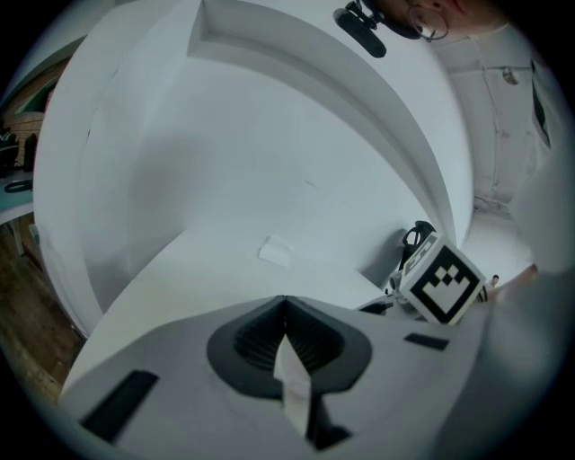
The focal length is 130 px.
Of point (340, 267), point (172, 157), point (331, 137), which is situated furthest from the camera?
point (340, 267)

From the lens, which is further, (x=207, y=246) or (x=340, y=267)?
(x=340, y=267)

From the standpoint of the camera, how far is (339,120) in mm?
396

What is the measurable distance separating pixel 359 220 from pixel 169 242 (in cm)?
74.6

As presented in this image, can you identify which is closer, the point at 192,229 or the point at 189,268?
the point at 189,268

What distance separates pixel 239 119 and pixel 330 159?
0.32 metres

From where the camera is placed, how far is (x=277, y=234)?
46.3 cm

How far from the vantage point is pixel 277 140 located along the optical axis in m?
0.37

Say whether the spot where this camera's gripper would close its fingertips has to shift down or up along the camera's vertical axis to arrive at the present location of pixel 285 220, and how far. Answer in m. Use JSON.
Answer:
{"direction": "up", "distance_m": 0.086}

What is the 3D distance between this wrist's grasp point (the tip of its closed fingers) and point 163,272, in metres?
0.26

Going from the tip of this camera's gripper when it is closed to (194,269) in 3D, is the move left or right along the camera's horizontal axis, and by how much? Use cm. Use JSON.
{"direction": "left", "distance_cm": 20.5}

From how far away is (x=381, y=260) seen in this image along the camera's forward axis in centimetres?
74.9

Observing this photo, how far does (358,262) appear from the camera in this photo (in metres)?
0.66

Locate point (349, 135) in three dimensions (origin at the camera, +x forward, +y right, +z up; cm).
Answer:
(42.5, 23.5, 36.0)

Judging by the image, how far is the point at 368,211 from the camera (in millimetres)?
572

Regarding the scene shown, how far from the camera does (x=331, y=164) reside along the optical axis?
44.4 cm

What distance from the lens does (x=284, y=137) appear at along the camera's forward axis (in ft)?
1.21

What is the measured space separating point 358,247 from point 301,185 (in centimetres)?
42.7

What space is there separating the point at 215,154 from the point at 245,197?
0.506ft

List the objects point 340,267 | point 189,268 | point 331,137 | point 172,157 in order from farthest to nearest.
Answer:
point 340,267
point 331,137
point 172,157
point 189,268

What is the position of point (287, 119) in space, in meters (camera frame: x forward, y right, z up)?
(0.351, 0.000, 0.345)

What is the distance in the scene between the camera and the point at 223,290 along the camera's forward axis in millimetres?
235

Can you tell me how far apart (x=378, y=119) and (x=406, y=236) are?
0.67 metres

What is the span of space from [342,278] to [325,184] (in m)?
0.37

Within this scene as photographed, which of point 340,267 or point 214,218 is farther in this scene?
point 340,267

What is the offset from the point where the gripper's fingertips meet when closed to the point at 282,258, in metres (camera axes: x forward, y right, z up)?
(0.362, -0.023, -0.047)

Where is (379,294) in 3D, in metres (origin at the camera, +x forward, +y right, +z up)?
(0.467, 0.385, -0.267)
